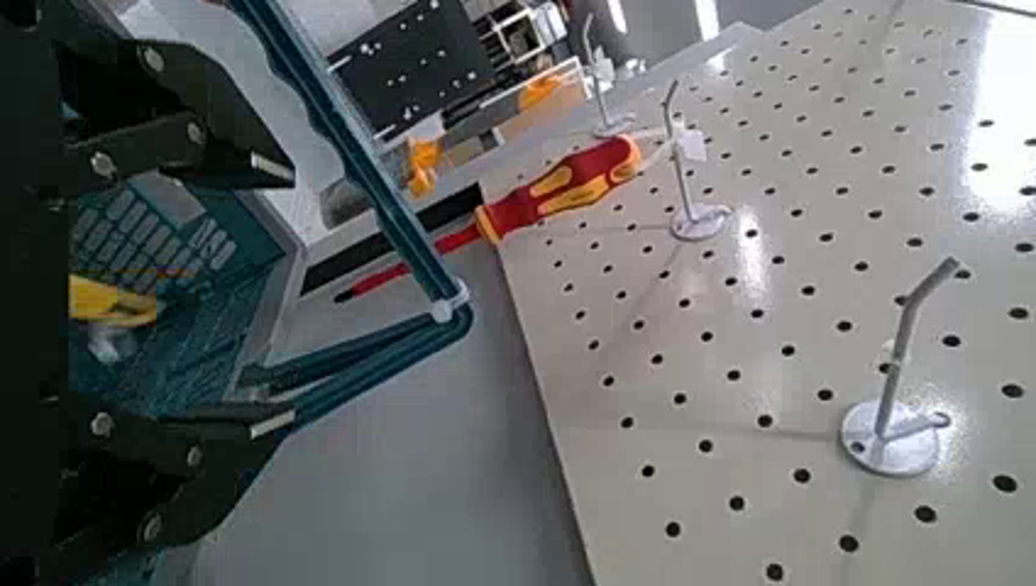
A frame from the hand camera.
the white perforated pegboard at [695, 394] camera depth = 26.4 centimetres
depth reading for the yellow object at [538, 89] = 44.3 centimetres
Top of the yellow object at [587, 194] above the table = 10.3 centimetres
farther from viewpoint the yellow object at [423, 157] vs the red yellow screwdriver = the yellow object
